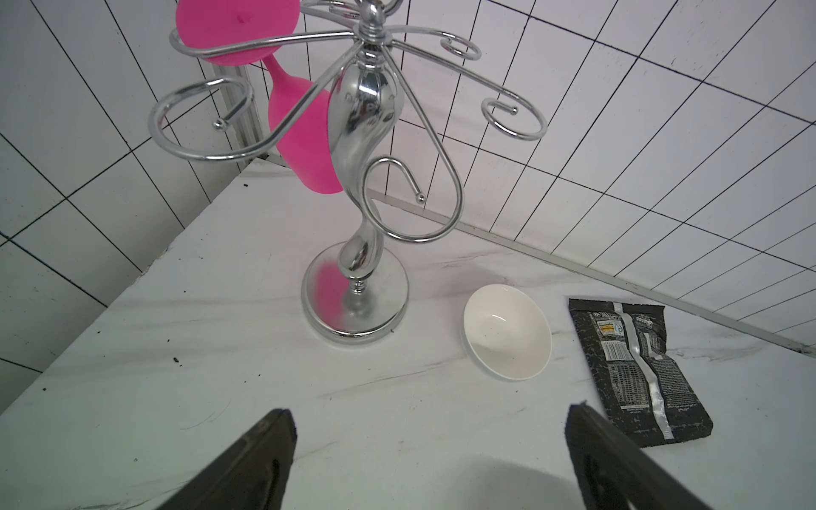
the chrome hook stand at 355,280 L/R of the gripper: Left.
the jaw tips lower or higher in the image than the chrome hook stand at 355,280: Lower.
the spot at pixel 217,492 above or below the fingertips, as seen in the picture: Below.
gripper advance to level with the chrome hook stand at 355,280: 24 cm.
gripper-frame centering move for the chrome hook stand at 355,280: Left: 8 cm / down: 10 cm.
